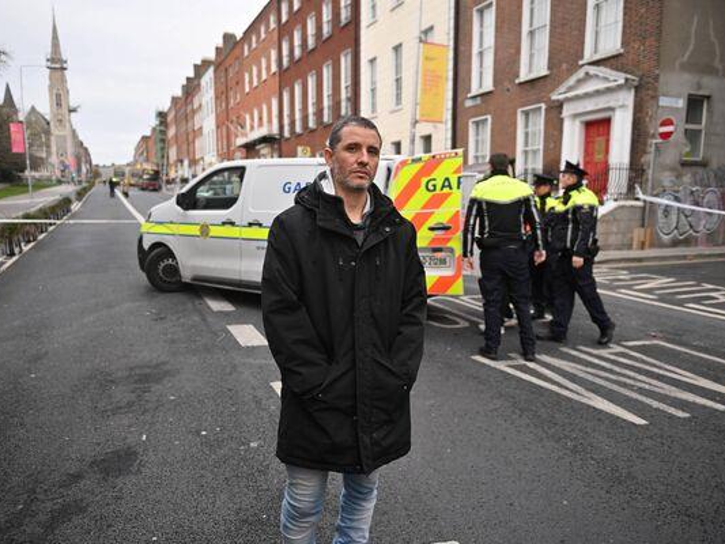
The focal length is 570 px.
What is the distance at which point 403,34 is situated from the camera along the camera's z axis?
23425mm

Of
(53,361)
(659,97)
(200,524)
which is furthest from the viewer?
(659,97)

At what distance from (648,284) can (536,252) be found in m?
5.20

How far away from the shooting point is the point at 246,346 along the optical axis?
239 inches

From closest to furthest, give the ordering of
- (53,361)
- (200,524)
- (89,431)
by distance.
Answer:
1. (200,524)
2. (89,431)
3. (53,361)

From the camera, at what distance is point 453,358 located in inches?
227

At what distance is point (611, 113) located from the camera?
14.6 metres

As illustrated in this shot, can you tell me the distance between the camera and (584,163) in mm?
15715

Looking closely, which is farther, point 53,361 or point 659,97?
point 659,97

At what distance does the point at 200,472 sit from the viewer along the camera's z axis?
338cm

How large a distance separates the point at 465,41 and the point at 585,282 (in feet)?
52.4

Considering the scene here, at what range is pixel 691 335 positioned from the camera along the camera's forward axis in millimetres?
6785

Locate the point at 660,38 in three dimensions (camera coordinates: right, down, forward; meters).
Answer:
(7.06, -5.53, 13.64)

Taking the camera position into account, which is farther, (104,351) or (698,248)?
(698,248)

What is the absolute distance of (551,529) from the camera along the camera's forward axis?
9.42 feet

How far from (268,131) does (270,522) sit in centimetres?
4028

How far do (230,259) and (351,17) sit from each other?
76.7 feet

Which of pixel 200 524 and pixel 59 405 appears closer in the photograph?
pixel 200 524

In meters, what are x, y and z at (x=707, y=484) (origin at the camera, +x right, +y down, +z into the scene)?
(2.00, 1.23, 3.34)

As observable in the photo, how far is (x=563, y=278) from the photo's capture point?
642 cm

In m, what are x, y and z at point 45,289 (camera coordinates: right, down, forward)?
(-5.19, 0.28, 9.15)

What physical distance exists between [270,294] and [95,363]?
4.10 metres

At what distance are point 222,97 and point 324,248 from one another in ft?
197
